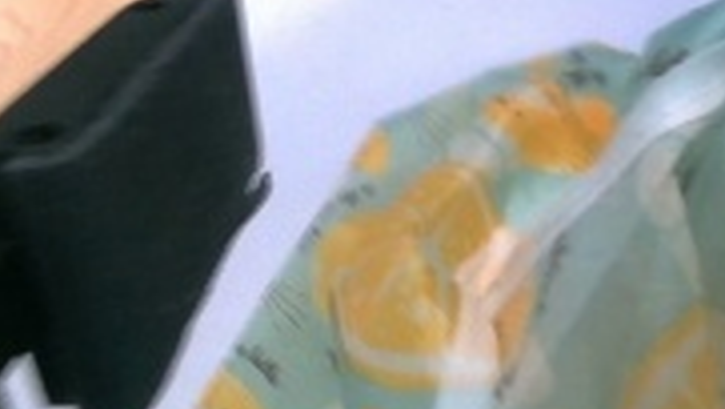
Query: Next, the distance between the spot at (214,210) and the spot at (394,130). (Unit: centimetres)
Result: 30.3 centimetres.
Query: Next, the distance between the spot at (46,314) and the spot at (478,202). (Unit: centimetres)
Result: 29.4 centimetres.
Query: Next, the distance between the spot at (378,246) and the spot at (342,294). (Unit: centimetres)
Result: 2.4 centimetres.
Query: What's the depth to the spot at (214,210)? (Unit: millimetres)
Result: 101 millimetres.
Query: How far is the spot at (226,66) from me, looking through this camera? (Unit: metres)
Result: 0.100 metres.
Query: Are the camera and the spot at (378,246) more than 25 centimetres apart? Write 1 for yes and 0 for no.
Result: 1
